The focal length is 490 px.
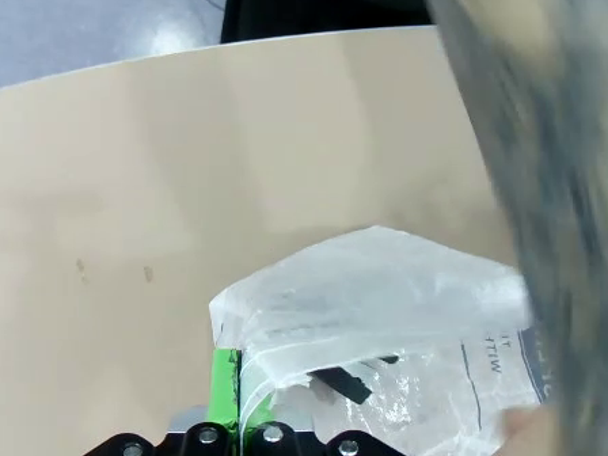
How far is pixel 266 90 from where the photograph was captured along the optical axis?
1.431 ft

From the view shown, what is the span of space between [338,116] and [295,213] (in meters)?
0.10

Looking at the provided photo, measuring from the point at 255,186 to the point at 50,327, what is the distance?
21.7 cm

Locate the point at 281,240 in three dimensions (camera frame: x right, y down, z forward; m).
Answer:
(-0.019, 0.011, 0.433)

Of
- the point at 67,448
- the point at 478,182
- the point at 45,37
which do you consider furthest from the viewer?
the point at 45,37

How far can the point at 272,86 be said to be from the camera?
438 millimetres

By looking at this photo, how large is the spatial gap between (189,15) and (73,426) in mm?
1292

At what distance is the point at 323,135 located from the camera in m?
0.45

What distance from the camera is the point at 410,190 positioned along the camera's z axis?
18.52 inches

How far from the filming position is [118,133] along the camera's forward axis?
39.9 cm

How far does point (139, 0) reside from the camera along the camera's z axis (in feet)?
4.36

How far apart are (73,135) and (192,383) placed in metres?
0.24

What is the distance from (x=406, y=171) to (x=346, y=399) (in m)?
0.22

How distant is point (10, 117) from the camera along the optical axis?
1.220 ft

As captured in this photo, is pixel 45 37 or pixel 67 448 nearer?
pixel 67 448

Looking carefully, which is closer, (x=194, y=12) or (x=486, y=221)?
(x=486, y=221)

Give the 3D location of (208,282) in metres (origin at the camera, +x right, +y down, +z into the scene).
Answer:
(-0.081, 0.047, 0.414)

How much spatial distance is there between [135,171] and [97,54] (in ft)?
3.58

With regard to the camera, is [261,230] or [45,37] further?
[45,37]

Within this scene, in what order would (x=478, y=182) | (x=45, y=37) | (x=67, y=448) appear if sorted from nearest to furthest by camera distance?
(x=67, y=448) → (x=478, y=182) → (x=45, y=37)

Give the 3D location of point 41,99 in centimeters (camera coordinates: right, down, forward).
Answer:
(-22.8, -11.5, 38.1)

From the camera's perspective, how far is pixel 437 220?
18.79 inches

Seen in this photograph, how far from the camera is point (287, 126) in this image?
440mm
